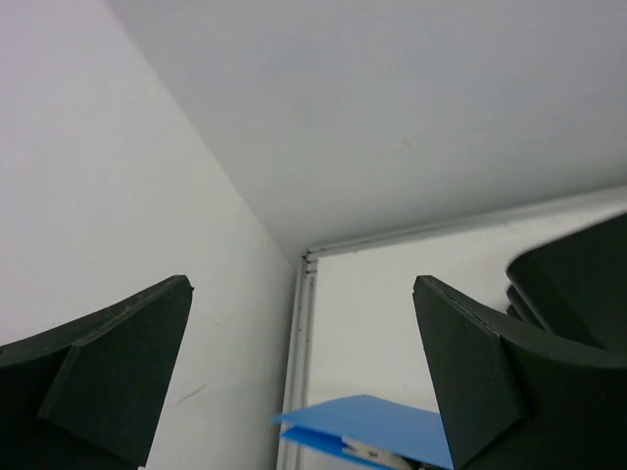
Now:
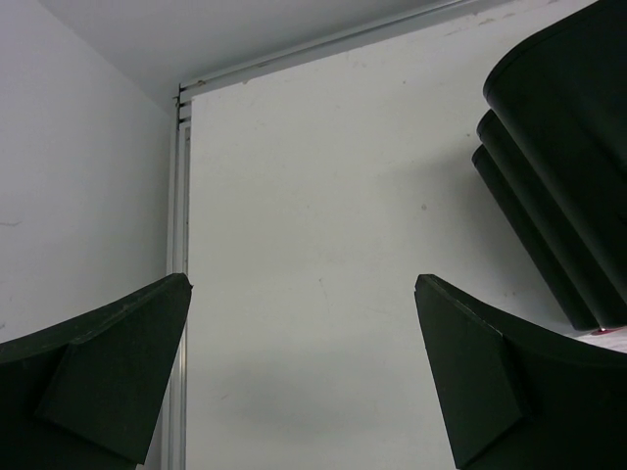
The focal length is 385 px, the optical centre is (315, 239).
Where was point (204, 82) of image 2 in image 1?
[325, 249]
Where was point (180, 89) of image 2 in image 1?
[308, 252]
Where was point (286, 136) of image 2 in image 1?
[382, 288]
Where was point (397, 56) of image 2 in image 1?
[456, 245]
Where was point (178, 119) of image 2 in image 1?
[305, 271]
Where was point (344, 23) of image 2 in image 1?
[420, 222]
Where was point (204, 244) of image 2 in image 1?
[322, 354]
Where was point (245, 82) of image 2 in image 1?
[355, 252]
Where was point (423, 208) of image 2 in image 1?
hidden
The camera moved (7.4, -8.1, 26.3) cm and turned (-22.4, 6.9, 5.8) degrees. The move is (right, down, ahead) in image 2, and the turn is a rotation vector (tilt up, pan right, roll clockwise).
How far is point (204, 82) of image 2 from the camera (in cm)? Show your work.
Match in image 1: (325, 249)
Lens distortion: small
Without the rotation = (325, 249) rotated by (22.4, -6.9, -5.8) degrees = (270, 93)
Disparity in x = 270 - 204 = 66 px
Pixels from centre = 270 - 315 = -45 px
Depth = (focal length * move right - pixels from centre * move ahead) / disparity = (385 * 7.4 - (-45) * 26.3) / 66 = (2849 - (-1183.5)) / 66 = 4032.5 / 66 = 61.1 cm
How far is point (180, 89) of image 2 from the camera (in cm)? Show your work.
Match in image 1: (308, 252)
Lens distortion: small
Without the rotation = (308, 252) rotated by (22.4, -6.9, -5.8) degrees = (252, 98)
Disparity in x = 252 - 180 = 72 px
Pixels from centre = 252 - 315 = -63 px
Depth = (focal length * move right - pixels from centre * move ahead) / disparity = (385 * 7.4 - (-63) * 26.3) / 72 = (2849 - (-1656.9)) / 72 = 4505.9 / 72 = 62.6 cm
